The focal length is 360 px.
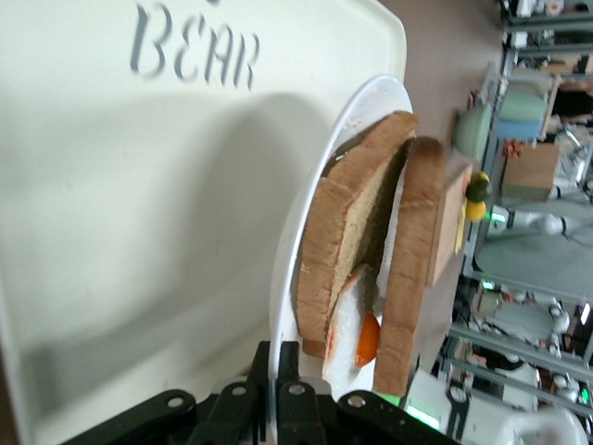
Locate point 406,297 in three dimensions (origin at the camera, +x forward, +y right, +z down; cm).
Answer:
(18.0, 5.4, 3.5)

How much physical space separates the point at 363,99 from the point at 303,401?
0.132m

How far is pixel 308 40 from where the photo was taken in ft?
0.828

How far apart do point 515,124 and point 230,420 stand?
1212 millimetres

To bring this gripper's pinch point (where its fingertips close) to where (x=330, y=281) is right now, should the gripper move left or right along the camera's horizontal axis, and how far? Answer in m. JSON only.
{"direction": "right", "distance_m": 0.023}

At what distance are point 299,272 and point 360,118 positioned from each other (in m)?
0.087

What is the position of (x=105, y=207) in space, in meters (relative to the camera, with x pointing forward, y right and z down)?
(0.152, -0.083, -0.008)

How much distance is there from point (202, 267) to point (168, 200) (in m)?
0.047

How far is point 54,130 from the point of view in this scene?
130 mm

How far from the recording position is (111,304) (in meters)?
0.162

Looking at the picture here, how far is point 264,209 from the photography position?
24.8 cm

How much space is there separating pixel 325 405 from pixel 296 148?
19.0cm

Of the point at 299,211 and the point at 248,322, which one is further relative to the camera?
the point at 248,322

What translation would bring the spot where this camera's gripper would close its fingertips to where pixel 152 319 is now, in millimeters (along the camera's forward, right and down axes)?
(19, -65, -15)

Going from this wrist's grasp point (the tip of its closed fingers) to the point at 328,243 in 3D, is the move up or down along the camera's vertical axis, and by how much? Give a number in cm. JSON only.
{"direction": "up", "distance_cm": 5.6}

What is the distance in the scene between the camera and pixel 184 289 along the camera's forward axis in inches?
7.84

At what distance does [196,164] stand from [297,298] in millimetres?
91

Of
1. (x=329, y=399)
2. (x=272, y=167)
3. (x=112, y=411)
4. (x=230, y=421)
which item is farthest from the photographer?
(x=272, y=167)

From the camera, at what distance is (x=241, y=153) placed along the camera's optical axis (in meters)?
0.218

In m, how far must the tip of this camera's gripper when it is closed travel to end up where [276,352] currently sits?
0.037

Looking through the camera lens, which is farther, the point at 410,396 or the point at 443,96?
the point at 410,396

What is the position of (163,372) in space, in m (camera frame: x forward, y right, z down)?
(0.195, -0.074, 0.080)

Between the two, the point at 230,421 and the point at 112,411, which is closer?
the point at 230,421

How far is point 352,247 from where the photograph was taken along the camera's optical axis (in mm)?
160

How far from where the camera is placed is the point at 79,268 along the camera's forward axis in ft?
0.482

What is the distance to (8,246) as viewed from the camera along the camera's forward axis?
0.125 m

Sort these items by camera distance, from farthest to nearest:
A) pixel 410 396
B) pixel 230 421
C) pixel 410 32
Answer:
pixel 410 396, pixel 410 32, pixel 230 421
